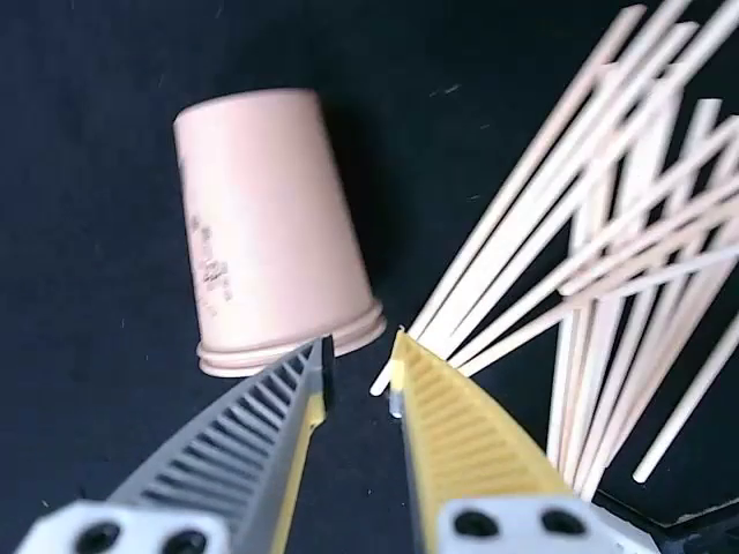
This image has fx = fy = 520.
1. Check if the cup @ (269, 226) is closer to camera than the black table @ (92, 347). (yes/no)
yes
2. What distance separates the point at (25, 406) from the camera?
~0.282 meters
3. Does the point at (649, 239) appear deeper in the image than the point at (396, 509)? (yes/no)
no
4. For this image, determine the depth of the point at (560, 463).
~0.262 meters
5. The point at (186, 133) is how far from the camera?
~0.188 meters
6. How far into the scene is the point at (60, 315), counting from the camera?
~0.264 meters
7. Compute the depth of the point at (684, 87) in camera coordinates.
~0.209 meters
